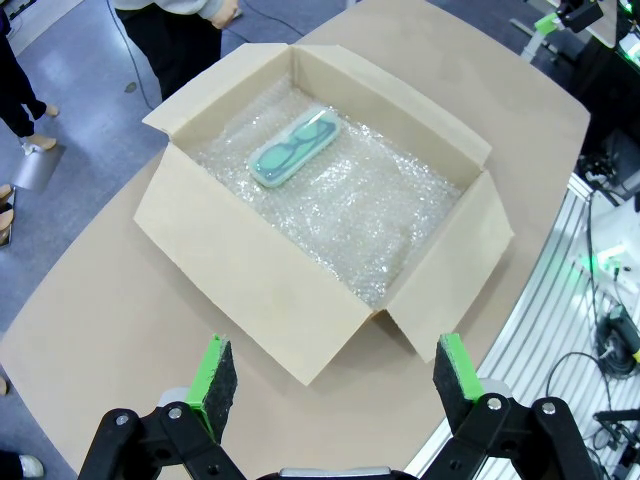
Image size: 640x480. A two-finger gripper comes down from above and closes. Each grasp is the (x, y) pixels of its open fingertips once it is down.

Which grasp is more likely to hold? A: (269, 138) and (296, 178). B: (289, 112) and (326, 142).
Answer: A

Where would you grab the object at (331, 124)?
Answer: [[274, 132], [316, 164]]

